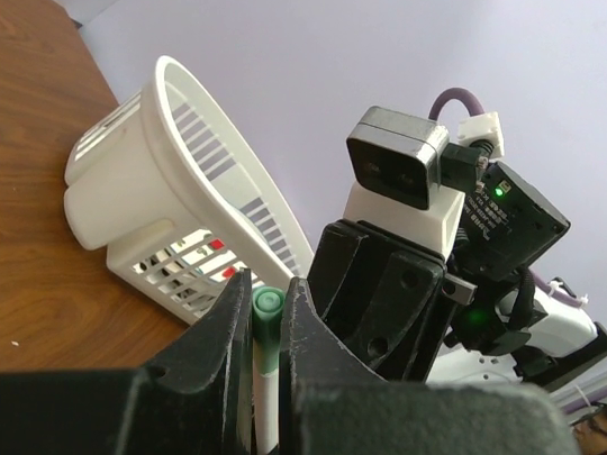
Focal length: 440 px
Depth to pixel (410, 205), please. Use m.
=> I'd say 0.216 m.
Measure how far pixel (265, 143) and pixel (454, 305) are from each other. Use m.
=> About 0.643 m apart.
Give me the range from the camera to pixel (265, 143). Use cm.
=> Estimated at 80.5 cm.
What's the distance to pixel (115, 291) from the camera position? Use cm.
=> Approximately 46.7 cm.
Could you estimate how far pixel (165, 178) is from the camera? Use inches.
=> I'd say 16.1 in.
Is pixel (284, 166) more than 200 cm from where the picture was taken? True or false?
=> False
